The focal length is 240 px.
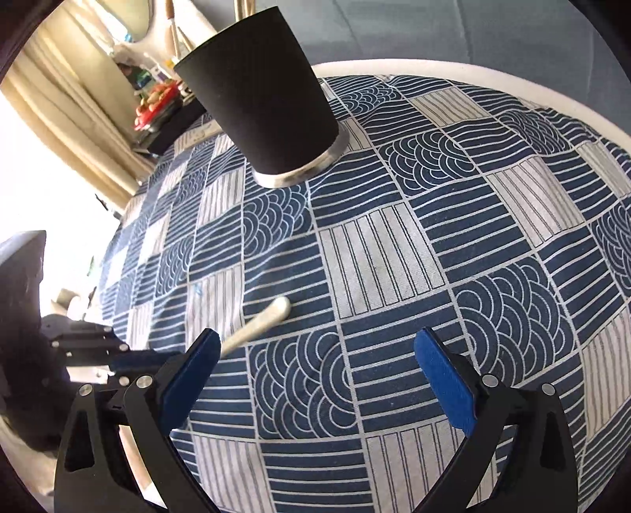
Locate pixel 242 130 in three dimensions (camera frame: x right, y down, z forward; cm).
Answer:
(-6.4, -11.6, 18.6)

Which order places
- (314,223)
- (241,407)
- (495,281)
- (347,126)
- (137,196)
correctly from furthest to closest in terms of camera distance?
1. (137,196)
2. (347,126)
3. (314,223)
4. (241,407)
5. (495,281)

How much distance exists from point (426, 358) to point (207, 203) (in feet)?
0.962

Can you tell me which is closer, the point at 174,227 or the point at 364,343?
the point at 364,343

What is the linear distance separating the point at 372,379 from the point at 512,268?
0.376ft

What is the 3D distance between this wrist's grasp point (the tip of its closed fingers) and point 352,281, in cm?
4.6

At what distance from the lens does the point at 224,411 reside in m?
0.153

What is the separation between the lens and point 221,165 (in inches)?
12.59

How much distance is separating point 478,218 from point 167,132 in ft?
2.177

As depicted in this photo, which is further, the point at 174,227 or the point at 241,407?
the point at 174,227

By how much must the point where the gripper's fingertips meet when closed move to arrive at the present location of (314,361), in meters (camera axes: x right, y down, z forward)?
(-0.001, 0.027, 0.018)

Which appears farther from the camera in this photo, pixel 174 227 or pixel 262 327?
pixel 174 227

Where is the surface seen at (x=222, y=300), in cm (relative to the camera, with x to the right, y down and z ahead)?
(-8.1, 3.4, 20.1)

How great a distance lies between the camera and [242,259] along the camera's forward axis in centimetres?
21.4

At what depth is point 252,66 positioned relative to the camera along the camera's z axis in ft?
0.433

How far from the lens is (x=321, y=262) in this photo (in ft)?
0.585

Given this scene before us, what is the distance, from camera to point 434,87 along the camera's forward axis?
0.221 metres

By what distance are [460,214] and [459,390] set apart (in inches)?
5.00

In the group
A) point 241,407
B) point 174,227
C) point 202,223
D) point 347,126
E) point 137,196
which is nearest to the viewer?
point 241,407

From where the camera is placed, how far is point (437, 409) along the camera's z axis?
10.5 cm

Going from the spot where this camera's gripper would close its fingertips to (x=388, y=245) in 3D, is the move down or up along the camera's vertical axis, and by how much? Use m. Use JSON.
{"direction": "up", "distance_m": 0.048}

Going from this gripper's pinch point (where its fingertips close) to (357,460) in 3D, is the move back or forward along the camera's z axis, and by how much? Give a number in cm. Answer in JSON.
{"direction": "back", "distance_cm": 2.2}

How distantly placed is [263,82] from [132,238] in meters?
0.394

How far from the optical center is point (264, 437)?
0.134 meters

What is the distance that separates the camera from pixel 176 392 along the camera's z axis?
0.066 meters

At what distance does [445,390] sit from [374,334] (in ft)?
0.225

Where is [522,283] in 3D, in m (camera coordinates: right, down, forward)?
(0.131, 0.013, 0.111)
